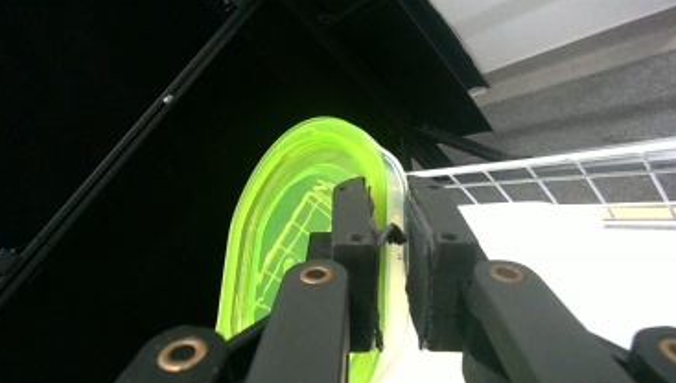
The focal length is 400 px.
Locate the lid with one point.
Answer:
(282,234)

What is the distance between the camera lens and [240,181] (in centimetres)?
119.2

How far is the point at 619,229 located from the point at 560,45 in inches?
67.53

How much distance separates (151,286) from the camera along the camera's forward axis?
105.1 cm

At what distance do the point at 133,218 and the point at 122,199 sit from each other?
0.053 m

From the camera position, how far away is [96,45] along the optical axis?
3.250 ft

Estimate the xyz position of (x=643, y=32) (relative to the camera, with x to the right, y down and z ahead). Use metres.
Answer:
(1.116, -0.582, 1.407)

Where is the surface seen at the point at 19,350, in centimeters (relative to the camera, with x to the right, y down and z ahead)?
(-69.1, 34.6, 89.1)

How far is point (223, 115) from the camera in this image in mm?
1165

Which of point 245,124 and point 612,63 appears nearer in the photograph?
point 245,124

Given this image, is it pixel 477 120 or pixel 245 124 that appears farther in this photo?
pixel 477 120

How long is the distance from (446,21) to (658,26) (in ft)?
2.554

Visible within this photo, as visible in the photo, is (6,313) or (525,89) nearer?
(6,313)

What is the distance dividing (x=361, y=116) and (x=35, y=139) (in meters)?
0.946

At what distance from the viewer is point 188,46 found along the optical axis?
1121 mm

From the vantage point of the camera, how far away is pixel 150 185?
1.049 meters

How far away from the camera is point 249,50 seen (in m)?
1.215

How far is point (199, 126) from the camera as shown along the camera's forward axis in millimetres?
1123
